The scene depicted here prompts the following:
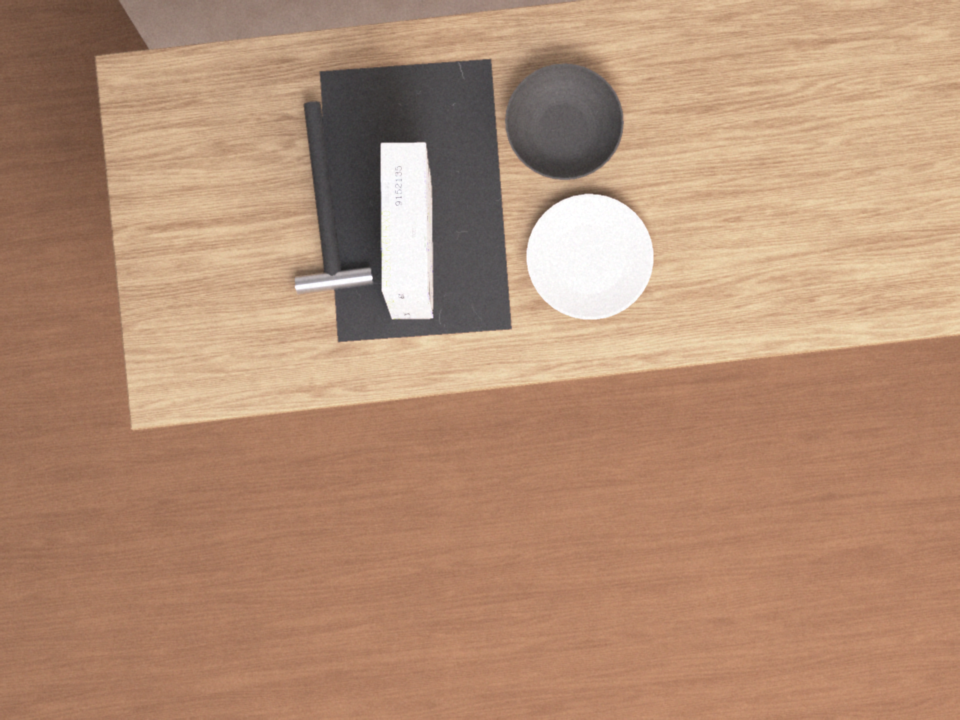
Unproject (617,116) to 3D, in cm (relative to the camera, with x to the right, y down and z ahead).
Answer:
(19.9, -35.2, 308.1)

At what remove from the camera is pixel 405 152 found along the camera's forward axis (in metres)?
2.812

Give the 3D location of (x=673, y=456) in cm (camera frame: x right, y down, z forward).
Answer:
(35.3, 17.6, 389.4)

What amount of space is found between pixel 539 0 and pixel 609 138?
0.794m

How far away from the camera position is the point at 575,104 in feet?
10.215

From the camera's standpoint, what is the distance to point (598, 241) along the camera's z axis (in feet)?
10.142

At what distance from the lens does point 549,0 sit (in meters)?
3.818

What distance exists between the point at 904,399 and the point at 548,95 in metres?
1.139

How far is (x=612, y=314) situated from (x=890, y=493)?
1.043 m

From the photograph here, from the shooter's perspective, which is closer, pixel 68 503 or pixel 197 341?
pixel 197 341

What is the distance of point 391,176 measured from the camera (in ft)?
9.215

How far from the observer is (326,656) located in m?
3.857

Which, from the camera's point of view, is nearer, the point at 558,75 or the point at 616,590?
the point at 558,75

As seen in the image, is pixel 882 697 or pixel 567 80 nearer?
pixel 567 80

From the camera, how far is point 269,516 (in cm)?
388.5

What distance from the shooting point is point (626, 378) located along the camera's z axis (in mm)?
3910

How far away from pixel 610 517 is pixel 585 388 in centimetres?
24.0
